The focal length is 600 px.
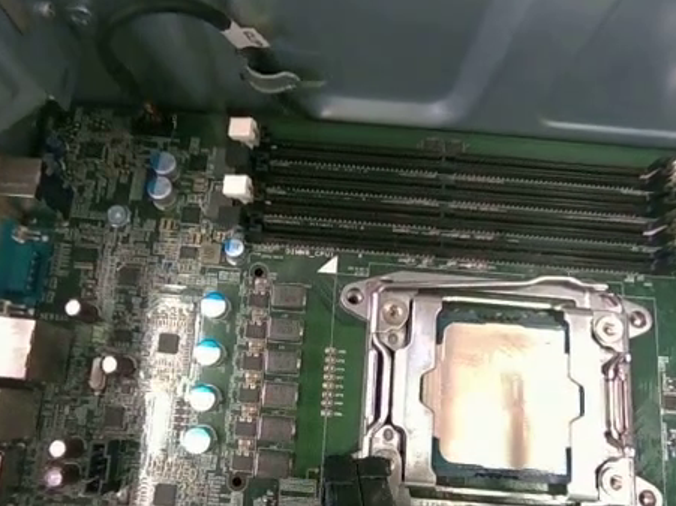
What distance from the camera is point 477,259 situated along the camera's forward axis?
20.1 centimetres

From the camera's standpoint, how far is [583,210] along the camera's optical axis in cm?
20.5

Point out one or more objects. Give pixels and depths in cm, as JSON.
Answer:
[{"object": "cpu cover", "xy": [393, 366], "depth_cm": 18.7}]

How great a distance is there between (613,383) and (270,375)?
10.8 cm

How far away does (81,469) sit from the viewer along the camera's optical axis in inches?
6.92

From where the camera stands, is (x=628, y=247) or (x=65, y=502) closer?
(x=65, y=502)

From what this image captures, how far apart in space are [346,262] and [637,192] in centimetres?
10.3

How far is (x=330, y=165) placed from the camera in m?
0.21

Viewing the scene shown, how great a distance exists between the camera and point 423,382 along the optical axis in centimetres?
18.5

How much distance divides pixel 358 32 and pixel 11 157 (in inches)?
4.37

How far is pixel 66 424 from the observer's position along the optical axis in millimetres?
182

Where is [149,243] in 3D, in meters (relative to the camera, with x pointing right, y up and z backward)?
(-0.063, 0.003, -0.198)

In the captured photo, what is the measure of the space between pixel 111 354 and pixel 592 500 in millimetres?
155

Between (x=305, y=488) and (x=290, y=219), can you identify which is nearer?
(x=305, y=488)

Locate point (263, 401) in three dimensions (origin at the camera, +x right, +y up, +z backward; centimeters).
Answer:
(-2.3, -4.6, -18.3)

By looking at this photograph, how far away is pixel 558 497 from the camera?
18.0 centimetres

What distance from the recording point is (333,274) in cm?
19.8
